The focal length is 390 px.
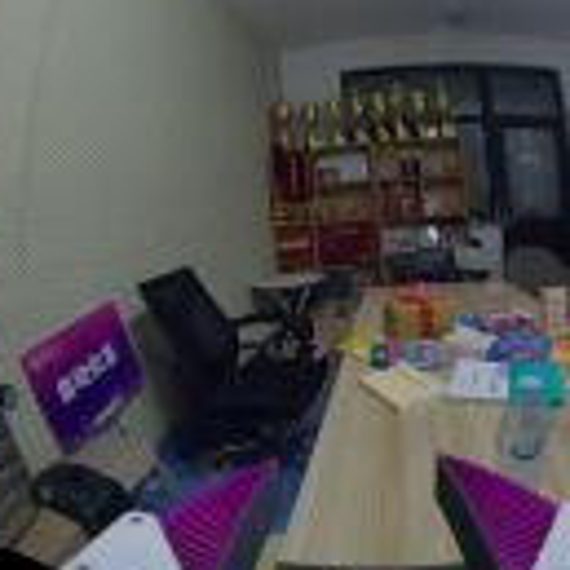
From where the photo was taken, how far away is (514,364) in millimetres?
852

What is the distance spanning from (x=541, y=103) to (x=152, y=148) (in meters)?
3.733

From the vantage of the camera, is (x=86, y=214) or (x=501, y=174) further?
(x=501, y=174)

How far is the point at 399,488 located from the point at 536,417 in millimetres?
253

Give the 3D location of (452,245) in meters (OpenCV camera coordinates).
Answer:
(1.578, -0.400, 3.422)

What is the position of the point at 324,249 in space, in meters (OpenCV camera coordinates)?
(0.381, -0.349, 3.774)

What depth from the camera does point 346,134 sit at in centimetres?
359.2

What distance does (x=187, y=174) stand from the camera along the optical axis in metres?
2.366

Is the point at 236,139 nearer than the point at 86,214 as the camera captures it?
No

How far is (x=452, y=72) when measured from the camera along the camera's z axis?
130.17 inches

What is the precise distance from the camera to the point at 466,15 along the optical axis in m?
2.677

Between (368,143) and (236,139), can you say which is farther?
(368,143)

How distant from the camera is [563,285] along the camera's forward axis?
2511mm

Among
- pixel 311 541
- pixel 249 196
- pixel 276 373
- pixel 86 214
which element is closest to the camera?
pixel 311 541

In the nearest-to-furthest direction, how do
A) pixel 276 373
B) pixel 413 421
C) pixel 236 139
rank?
pixel 413 421 < pixel 276 373 < pixel 236 139

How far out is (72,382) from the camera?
1.352 metres

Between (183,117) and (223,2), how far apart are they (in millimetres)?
1227

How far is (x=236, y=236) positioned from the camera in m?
3.067

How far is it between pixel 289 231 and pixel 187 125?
70.27 inches

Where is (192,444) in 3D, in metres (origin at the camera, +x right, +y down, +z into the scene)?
(-0.543, 0.854, 1.966)

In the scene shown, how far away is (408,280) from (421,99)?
6.110 ft

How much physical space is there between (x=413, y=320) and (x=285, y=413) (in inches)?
27.68

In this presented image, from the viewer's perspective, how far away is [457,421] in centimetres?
68.4
